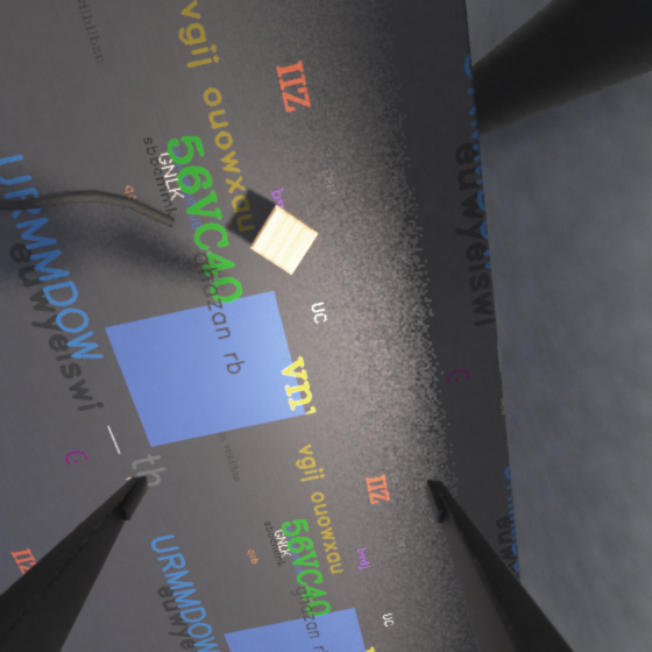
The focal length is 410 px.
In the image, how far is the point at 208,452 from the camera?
28.2 centimetres

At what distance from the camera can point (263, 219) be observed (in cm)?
24.0

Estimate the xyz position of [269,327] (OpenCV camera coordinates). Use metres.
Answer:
(-0.035, 0.001, 0.259)

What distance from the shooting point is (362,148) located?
0.758 ft

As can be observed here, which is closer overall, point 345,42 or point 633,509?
point 345,42

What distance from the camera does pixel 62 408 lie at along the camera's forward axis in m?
0.268

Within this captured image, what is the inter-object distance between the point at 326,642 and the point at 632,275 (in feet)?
1.495

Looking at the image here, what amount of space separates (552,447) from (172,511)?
63.9 centimetres

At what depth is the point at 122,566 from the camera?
30.7 cm

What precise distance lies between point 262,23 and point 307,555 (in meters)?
0.343

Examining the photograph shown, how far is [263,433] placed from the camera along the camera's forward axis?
28.0cm

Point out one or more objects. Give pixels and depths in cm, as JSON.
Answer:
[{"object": "block", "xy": [284, 239], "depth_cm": 21.8}]

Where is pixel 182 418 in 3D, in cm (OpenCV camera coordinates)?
(-9.5, 6.1, 27.4)

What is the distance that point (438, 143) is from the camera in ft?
0.761

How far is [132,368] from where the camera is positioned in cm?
26.3

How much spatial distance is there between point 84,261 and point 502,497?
0.322 meters

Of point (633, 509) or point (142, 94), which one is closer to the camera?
point (142, 94)

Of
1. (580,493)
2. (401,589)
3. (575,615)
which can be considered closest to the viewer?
(401,589)
